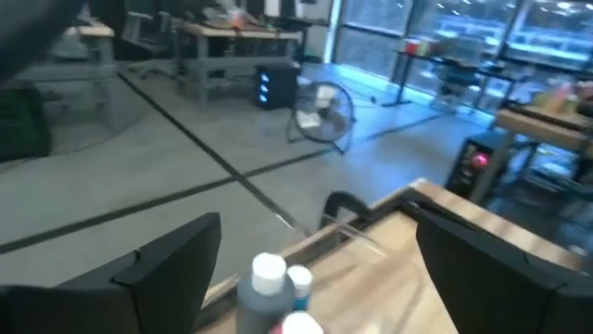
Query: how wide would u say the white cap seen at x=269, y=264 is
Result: 2.6 cm
